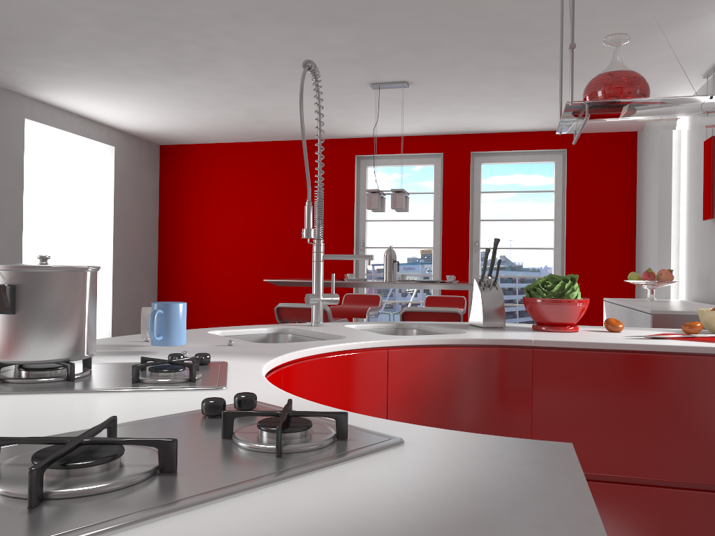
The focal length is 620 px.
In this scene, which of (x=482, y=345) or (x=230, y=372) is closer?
(x=230, y=372)

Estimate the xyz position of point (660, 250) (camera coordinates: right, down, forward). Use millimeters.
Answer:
(2666, -150, 5442)

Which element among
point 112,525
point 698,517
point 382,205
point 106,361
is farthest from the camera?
point 382,205

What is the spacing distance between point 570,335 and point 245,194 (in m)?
5.84

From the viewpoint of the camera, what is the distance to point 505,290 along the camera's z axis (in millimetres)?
6799

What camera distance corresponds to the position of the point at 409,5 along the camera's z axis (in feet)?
11.6

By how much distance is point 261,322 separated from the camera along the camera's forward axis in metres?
7.34

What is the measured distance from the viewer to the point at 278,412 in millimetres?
718

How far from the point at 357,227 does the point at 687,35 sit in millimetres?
4015

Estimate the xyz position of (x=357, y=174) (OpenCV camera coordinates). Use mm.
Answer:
(4, -1085, 7208)

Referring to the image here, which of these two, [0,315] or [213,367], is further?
[213,367]

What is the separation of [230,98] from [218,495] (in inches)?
212

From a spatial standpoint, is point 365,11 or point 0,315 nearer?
point 0,315

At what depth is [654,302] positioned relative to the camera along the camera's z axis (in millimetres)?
4580

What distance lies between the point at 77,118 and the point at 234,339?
534 cm

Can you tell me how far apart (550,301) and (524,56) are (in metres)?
2.79

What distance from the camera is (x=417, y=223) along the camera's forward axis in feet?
23.1

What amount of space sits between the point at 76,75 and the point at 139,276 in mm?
2900

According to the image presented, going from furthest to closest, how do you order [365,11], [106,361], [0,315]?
[365,11] → [106,361] → [0,315]

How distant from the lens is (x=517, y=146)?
6.66 metres

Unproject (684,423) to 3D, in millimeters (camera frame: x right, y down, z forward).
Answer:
(947, 452, 1792)

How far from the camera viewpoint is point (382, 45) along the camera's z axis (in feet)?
13.6

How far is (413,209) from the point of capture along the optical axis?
7046mm
